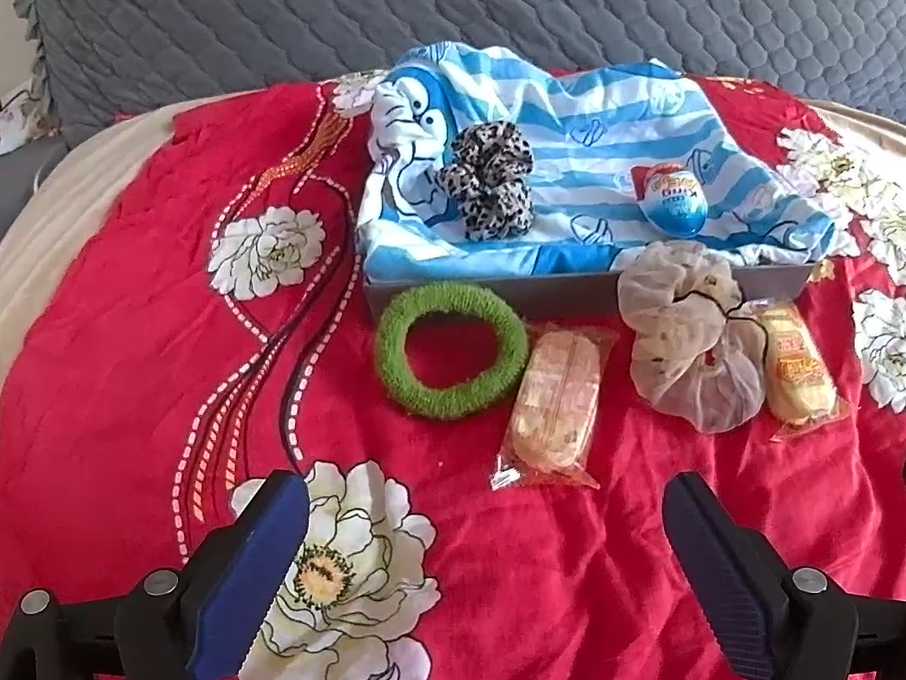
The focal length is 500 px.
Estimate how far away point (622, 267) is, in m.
0.291
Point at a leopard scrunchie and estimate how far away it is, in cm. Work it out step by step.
Pixel: (489, 180)
Endpoints: (435, 182), (526, 180)
Size in the image = √((526 − 435)² + (182 − 180)²) = 91 px
Physical size ≈ 6.5 cm
Depth = focal length × physical size / size in the image = 500 × 6.5 / 91 = 35.7 cm
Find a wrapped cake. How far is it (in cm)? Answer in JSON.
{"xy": [552, 403], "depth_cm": 24.6}
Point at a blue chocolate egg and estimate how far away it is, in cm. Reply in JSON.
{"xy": [671, 198], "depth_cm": 32.4}
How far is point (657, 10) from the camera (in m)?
0.583
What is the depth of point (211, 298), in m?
0.296
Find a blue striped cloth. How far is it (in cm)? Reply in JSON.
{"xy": [578, 166], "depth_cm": 41.1}
